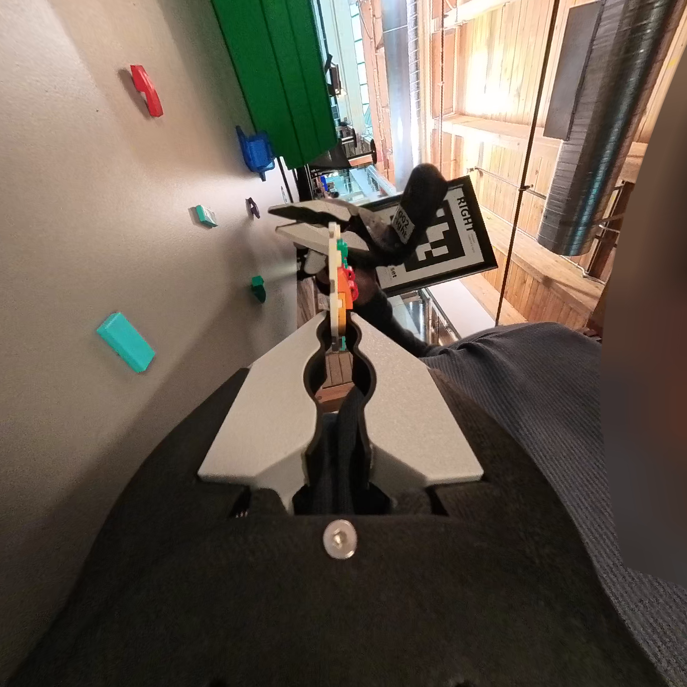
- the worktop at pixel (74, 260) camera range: 74 mm
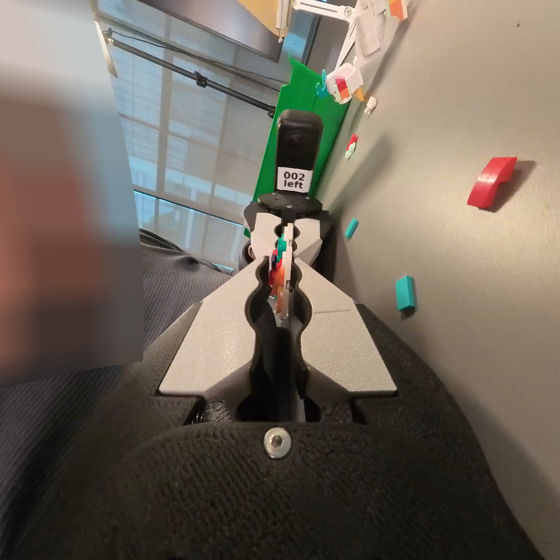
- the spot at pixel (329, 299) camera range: 98 mm
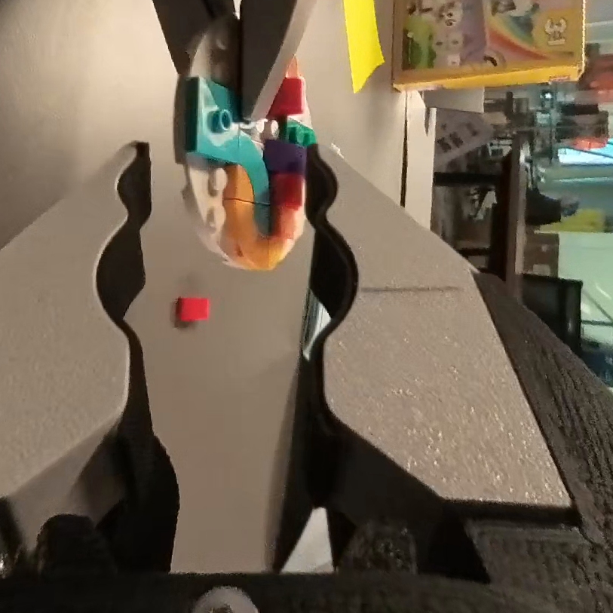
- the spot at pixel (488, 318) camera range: 91 mm
